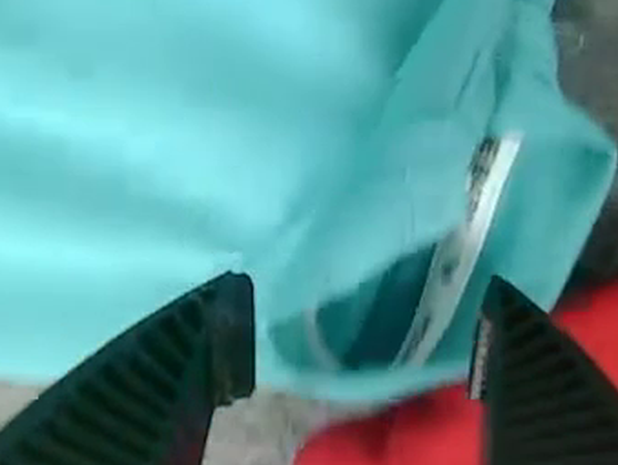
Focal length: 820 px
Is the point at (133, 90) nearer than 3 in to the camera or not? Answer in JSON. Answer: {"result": false}
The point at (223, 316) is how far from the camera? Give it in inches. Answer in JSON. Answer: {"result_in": 4.8}
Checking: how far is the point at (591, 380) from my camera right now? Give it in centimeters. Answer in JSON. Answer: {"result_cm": 10.4}
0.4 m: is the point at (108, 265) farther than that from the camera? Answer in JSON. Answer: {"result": false}
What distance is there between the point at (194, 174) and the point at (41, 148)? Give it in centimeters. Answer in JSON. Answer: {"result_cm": 3.0}
